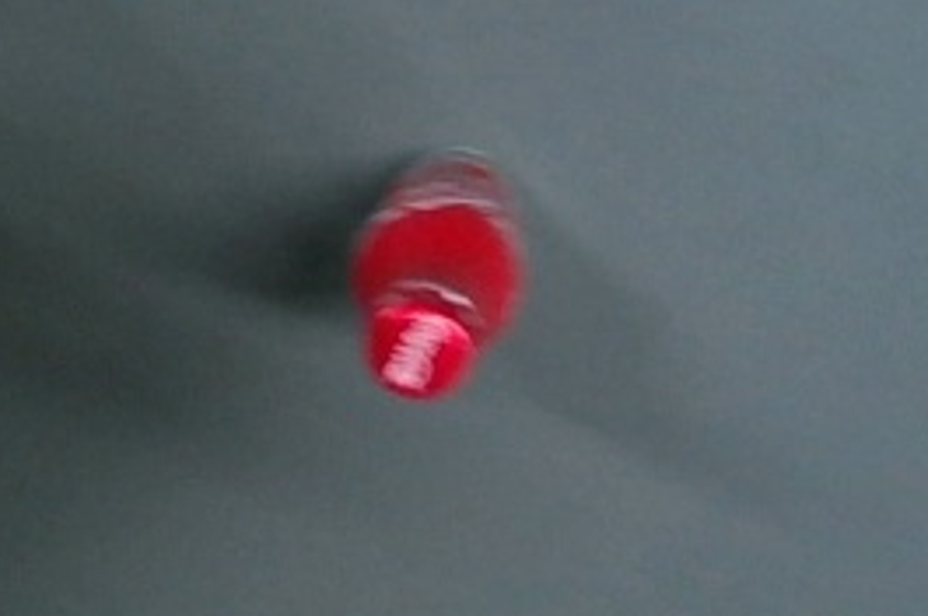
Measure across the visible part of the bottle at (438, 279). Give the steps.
Physical size ≈ 5.6 cm
Opposite edges: (352, 297), (523, 262)
Apparent size = √((523 - 352)² + (297 - 262)²) = 175 px
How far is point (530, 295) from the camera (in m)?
0.538
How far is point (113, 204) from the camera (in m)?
0.548
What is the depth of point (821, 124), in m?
0.507
